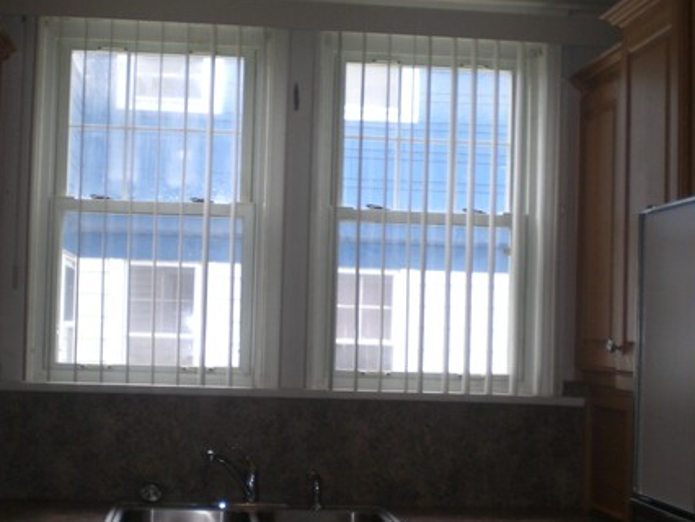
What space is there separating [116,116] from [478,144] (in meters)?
1.18

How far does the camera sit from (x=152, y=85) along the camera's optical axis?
321cm

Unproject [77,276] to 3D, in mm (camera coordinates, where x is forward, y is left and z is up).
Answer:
(3148, 858, -49)

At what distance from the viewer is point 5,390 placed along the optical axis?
10.2ft

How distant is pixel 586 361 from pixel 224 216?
1248 mm

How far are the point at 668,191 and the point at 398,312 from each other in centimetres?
98

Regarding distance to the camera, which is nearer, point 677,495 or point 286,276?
point 677,495

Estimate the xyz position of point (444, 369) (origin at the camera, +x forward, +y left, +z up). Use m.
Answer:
(3.23, -0.31, -0.35)

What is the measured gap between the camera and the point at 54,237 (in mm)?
3181

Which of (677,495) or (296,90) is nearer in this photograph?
(677,495)

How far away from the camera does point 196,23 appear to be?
3212 mm

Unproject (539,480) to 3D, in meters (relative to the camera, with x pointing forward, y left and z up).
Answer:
(3.32, -0.64, -0.73)

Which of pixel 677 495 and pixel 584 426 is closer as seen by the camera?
pixel 677 495

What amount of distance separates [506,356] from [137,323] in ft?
3.96

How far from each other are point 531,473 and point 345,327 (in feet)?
2.60

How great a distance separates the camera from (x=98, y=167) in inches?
125

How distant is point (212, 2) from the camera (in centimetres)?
322

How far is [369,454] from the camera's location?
3241 millimetres

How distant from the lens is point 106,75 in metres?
3.20

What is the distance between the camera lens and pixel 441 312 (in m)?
3.26

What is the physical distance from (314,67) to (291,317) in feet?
2.69
